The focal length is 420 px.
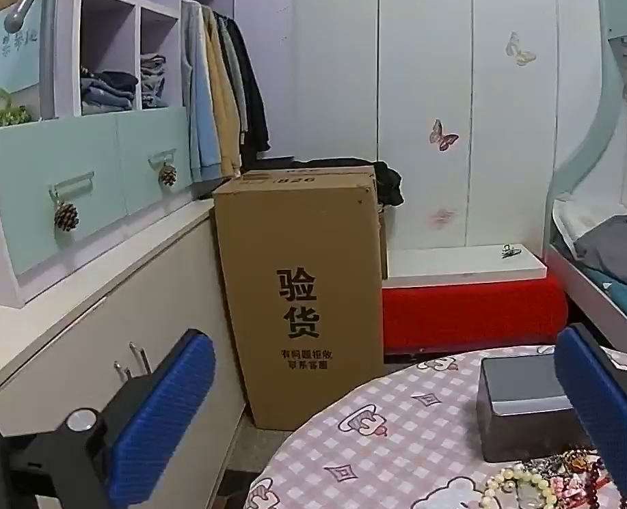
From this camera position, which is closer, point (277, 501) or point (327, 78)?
point (277, 501)

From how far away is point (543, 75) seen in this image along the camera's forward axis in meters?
1.45

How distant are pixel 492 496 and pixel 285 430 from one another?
1.14 m

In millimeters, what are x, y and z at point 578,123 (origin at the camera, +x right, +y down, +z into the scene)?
(1127, -555, 1492)

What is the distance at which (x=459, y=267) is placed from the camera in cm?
156.1

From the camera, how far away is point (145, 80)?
1023 mm

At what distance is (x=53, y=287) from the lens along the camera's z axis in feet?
2.20

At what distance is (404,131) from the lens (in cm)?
163.5

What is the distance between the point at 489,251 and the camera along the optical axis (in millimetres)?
1679

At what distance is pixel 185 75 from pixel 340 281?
0.75 metres

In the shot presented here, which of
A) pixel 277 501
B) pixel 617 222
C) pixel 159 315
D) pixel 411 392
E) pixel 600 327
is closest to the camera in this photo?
pixel 277 501

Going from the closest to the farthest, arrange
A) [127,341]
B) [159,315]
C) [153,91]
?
[127,341] → [159,315] → [153,91]

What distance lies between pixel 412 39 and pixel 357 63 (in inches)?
9.60

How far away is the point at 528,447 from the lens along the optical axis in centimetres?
33.3

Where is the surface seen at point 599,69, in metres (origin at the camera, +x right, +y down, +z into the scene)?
(1.218, -0.793, 1.388)

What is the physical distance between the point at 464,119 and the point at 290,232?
962mm

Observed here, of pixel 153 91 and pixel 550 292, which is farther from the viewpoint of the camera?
pixel 550 292

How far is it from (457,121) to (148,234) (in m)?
1.27

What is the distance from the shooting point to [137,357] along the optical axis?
2.502 feet

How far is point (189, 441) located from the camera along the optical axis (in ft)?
3.11

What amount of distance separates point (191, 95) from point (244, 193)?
0.37 meters

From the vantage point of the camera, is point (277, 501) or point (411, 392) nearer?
point (277, 501)

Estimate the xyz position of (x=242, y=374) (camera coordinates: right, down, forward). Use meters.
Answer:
(-0.240, 0.390, 1.333)
